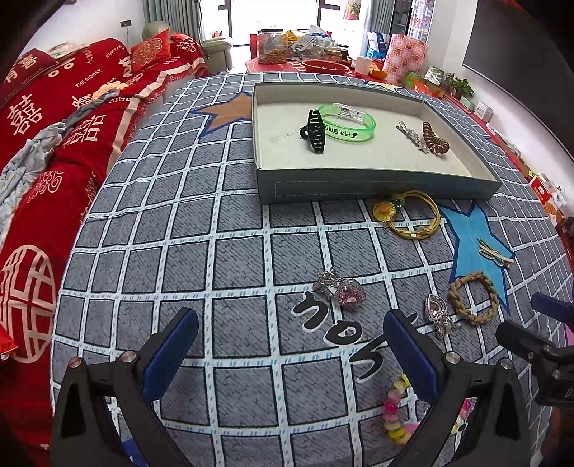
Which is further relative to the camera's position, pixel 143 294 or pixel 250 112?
pixel 250 112

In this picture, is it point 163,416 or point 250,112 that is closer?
point 163,416

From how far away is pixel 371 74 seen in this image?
812 mm

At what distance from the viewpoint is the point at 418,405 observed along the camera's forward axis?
0.310 feet

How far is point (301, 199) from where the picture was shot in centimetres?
17.0

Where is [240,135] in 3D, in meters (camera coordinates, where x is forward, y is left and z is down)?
(0.226, 0.056, -0.126)

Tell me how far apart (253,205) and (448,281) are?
0.552 feet

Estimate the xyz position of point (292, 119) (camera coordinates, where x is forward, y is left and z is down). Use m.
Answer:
(0.243, -0.004, -0.156)

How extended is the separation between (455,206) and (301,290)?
0.188 metres

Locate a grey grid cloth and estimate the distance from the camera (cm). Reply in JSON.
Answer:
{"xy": [215, 251], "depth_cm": 14.8}

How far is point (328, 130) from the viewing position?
21.8 cm

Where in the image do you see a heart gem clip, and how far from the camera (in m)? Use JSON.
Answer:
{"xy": [436, 311], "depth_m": 0.125}

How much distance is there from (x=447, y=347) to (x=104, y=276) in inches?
10.48

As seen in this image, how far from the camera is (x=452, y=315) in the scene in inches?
4.96

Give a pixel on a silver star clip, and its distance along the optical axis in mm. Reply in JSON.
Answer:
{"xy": [413, 136], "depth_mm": 233}

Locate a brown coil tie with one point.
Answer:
(435, 138)

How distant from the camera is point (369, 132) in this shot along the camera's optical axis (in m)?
0.218

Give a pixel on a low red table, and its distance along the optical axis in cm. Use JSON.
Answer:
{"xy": [277, 68], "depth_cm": 78.9}

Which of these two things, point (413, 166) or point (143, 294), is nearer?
point (143, 294)

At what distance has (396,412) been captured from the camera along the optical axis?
92mm

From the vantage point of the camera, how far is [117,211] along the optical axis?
0.169 metres

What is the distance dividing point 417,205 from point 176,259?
209mm

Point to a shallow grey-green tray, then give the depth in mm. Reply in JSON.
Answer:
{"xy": [373, 186], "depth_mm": 163}
